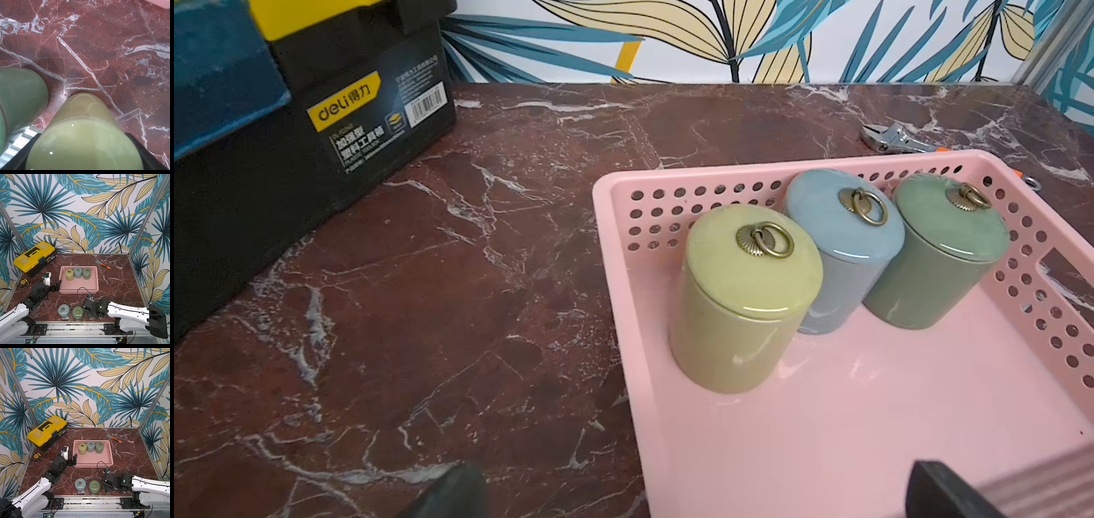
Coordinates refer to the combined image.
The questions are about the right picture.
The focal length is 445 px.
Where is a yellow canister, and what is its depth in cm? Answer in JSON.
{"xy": [749, 301], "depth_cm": 22.7}
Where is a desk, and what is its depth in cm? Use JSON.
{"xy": [473, 282], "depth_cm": 31.2}
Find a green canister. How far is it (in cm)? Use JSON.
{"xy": [932, 253], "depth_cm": 29.2}
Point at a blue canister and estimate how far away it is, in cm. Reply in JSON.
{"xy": [844, 247], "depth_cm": 26.8}
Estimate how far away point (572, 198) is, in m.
0.381
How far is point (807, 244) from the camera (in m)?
0.255
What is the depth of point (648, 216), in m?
0.309
